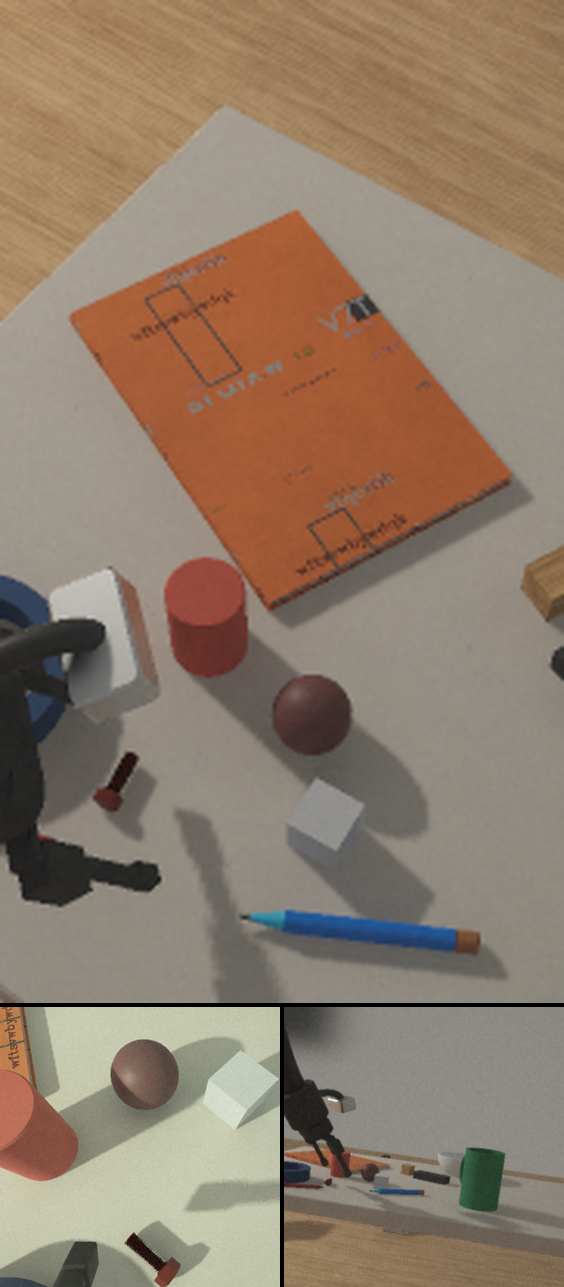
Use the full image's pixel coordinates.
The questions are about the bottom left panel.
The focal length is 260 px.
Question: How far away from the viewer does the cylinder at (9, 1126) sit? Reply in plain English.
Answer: Close to 11.1 centimetres.

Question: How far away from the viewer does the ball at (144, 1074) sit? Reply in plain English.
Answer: Close to 13.3 centimetres.

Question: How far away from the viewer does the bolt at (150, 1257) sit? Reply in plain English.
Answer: Close to 12.9 centimetres.

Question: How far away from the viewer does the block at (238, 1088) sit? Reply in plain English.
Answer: Close to 13.5 centimetres.

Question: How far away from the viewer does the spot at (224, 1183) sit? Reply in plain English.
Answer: Close to 14.7 centimetres.

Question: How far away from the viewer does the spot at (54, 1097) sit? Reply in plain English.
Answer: Close to 17.8 centimetres.

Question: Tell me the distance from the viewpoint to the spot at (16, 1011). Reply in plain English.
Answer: The camera is 19.3 centimetres from the spot at (16, 1011).

